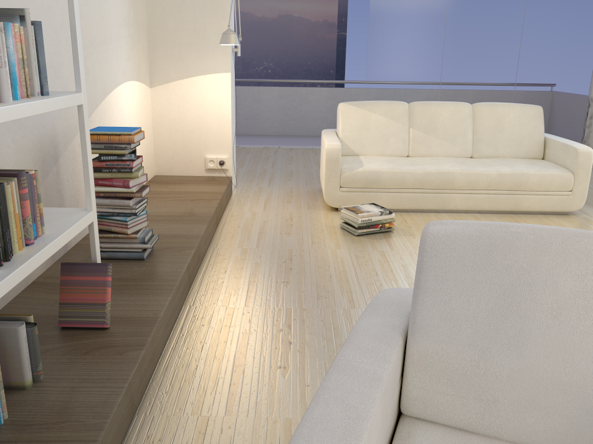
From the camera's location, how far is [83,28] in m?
3.26

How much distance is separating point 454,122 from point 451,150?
0.25 meters

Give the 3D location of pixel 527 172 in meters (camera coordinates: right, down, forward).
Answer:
(1.87, -0.40, 4.50)

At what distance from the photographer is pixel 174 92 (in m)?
4.85

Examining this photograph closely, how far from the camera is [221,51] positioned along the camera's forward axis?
4.75 meters

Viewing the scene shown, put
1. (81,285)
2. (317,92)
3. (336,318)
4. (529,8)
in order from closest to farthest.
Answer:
(81,285) < (336,318) < (529,8) < (317,92)

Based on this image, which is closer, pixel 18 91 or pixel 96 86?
pixel 18 91

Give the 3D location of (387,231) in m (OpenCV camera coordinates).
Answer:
(0.67, 0.07, 4.08)

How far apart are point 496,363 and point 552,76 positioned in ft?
23.3

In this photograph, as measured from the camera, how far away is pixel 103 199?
2.88m

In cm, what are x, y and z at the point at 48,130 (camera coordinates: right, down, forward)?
(-127, -47, 282)

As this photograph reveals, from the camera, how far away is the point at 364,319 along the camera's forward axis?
1.45 meters

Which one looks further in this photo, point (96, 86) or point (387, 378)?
point (96, 86)

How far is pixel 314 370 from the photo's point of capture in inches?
89.4

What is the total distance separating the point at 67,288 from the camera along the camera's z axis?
2220mm

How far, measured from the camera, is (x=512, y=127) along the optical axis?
16.3ft

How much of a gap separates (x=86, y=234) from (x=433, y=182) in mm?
2686

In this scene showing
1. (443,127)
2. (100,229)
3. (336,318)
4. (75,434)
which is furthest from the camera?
(443,127)

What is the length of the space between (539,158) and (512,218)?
2.93 ft

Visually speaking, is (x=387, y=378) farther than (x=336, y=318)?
No

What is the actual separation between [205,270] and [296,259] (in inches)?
22.9

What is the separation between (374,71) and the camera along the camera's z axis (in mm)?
7322

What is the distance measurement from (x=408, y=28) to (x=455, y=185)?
11.4 ft
